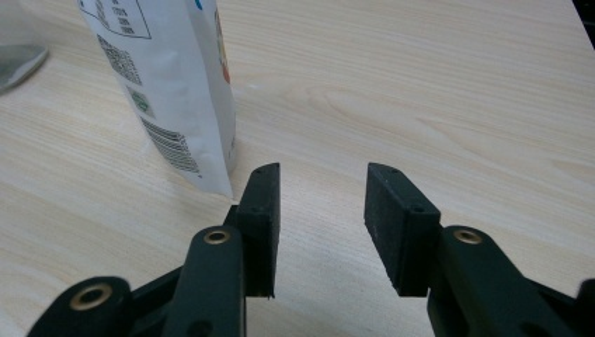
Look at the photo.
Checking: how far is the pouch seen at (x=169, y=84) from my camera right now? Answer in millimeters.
Approximately 114 mm
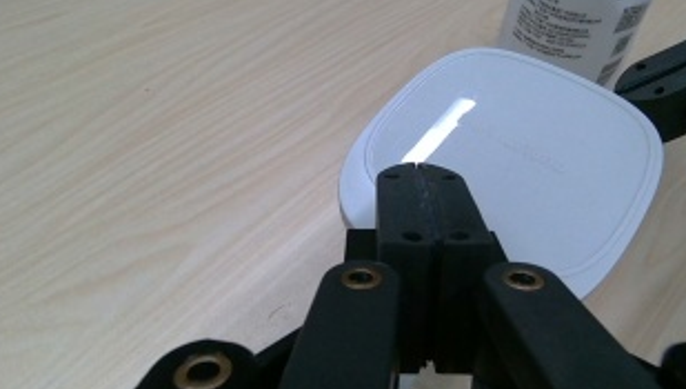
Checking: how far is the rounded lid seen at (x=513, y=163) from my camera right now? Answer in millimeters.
Approximately 117 mm
